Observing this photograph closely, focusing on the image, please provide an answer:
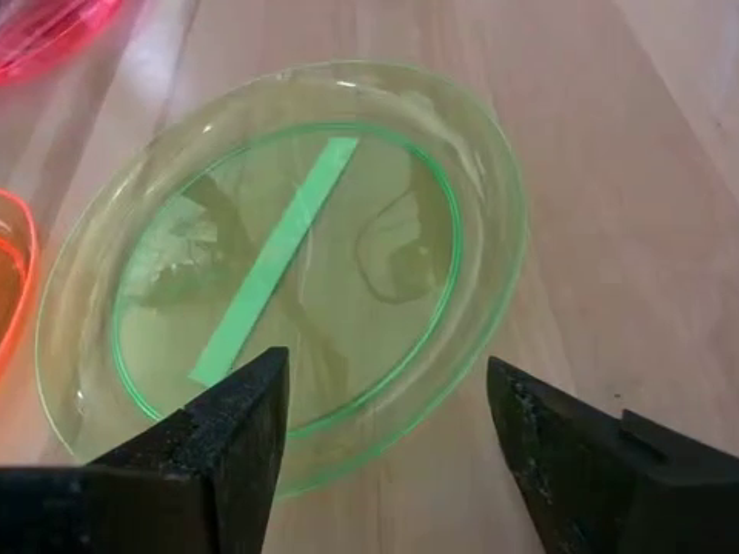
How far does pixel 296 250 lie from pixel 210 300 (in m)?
0.032

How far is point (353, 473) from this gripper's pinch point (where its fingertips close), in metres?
0.028

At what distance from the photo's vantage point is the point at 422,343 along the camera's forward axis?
0.129 meters

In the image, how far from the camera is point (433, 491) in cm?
11.0

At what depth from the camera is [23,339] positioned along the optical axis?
0.563ft

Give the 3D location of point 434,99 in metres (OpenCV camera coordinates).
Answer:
(0.022, -0.062, 0.176)

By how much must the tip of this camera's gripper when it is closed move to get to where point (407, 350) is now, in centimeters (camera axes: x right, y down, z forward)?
(0.7, 0.0, 2.0)

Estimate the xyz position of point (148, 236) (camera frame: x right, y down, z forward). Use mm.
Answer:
(-83, -15, 182)

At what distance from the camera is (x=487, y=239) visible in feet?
0.458

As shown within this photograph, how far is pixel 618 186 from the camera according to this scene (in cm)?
13.7

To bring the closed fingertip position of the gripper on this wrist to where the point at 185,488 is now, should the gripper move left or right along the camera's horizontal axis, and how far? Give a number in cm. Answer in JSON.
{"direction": "left", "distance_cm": 2.3}

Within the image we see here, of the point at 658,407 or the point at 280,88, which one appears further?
the point at 280,88

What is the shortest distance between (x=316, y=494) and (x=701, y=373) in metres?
0.088

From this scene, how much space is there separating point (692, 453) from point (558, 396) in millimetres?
20

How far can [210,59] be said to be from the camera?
0.238 meters

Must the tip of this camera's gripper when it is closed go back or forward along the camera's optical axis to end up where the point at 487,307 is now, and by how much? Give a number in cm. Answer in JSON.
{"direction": "forward", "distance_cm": 2.0}

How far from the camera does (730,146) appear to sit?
13.4 centimetres

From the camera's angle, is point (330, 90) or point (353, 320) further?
point (330, 90)

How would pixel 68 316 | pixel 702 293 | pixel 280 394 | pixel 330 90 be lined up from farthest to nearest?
pixel 330 90, pixel 68 316, pixel 702 293, pixel 280 394

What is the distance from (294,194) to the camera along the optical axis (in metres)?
0.171

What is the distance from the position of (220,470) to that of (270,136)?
0.501 feet

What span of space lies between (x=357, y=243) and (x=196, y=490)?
0.103 metres

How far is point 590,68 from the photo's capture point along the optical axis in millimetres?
162

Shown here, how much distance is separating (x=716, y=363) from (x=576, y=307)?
1.14 inches

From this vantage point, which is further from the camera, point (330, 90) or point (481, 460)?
point (330, 90)

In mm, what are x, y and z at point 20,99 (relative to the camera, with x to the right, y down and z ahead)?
(-210, -107, 284)

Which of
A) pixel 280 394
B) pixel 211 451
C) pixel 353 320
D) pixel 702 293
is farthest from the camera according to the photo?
pixel 353 320
